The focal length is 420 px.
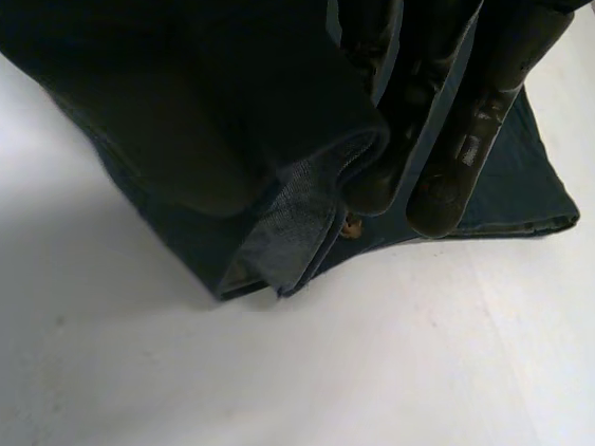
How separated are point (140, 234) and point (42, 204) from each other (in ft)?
0.114

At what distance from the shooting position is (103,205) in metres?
0.161

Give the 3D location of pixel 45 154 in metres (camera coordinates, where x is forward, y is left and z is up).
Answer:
(0.157, 0.094, 0.026)

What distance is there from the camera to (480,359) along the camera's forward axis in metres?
0.242

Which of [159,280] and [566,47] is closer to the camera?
[159,280]

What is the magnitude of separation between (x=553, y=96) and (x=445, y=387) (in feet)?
1.218

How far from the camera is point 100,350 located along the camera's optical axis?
0.146 metres

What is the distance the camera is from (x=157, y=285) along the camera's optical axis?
16.2 centimetres

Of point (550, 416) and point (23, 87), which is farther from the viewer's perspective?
point (550, 416)

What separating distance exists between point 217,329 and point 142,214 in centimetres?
5.4

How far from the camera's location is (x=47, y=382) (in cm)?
13.6

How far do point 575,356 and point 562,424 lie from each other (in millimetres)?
56

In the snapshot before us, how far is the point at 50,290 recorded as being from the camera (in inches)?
5.67

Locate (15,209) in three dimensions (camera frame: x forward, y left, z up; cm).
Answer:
(14.6, 9.9, 0.5)

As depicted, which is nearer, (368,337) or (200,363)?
(200,363)

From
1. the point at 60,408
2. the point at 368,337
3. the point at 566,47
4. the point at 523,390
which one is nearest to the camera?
the point at 60,408

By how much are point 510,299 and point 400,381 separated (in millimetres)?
121

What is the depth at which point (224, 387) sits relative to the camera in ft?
0.533

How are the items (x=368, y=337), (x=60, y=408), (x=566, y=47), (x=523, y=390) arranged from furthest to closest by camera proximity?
(x=566, y=47), (x=523, y=390), (x=368, y=337), (x=60, y=408)

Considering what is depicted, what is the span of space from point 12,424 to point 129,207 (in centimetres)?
8.0

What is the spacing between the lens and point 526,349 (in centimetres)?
27.0

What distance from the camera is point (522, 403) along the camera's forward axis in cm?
25.1

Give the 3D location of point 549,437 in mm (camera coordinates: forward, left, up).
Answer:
(255, -157, -134)
